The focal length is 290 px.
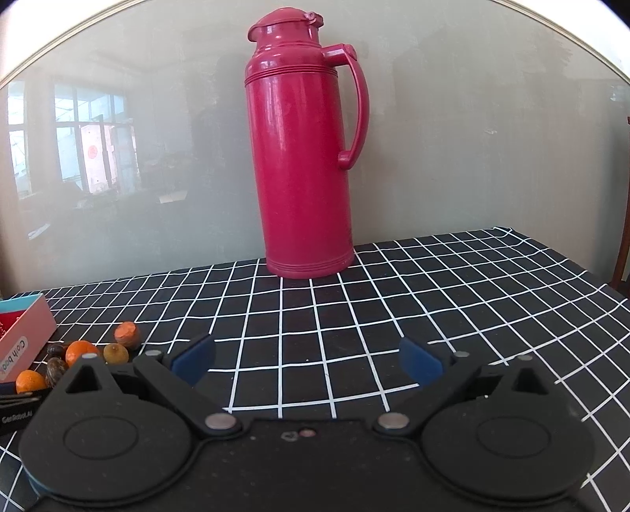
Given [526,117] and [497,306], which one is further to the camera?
[526,117]

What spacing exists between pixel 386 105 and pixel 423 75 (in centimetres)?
10.2

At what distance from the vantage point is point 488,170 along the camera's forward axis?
0.480 meters

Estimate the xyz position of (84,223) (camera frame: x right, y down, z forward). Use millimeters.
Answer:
(-444, -88, 452)

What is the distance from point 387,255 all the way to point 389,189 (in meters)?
0.127

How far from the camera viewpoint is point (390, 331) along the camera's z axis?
27.3 cm

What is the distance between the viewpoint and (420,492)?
36 mm

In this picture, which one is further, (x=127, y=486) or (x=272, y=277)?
(x=272, y=277)

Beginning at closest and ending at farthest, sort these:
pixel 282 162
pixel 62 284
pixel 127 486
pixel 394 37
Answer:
pixel 127 486, pixel 282 162, pixel 394 37, pixel 62 284

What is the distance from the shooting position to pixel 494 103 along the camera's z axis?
1.413 feet

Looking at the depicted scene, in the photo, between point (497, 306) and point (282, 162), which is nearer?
point (497, 306)

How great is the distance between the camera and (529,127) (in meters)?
0.448

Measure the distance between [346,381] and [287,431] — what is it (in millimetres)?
180

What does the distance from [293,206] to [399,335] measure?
20.6 cm

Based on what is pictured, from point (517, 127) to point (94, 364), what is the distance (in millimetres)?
711

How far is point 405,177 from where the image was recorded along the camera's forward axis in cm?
47.8

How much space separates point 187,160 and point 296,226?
233mm

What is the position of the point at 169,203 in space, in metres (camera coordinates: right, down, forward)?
(-0.242, -0.111, 0.461)

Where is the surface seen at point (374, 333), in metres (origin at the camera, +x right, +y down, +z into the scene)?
(0.063, 0.064, 0.274)

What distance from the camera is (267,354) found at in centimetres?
26.2

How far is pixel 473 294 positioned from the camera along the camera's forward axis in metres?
0.310

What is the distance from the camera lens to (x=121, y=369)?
0.074m

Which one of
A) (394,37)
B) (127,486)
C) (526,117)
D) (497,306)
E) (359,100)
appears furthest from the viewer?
(526,117)
